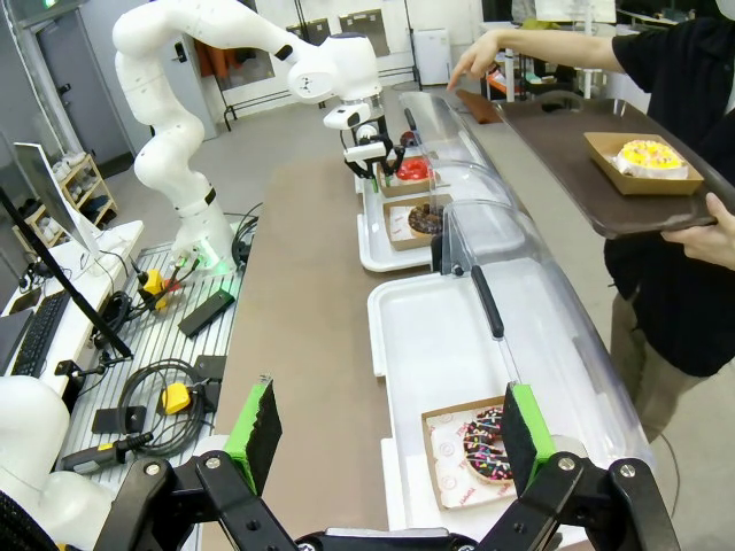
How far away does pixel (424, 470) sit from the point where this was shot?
47.3 centimeters
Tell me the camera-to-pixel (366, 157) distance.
75.8 centimeters
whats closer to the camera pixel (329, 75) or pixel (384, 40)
pixel (329, 75)
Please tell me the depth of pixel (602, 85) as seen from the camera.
285.3 centimeters
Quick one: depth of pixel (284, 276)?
79.9 centimeters
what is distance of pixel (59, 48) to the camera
288.6 centimeters
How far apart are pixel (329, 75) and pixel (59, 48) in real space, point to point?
431.8 centimeters
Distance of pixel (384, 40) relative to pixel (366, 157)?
375.9 centimeters
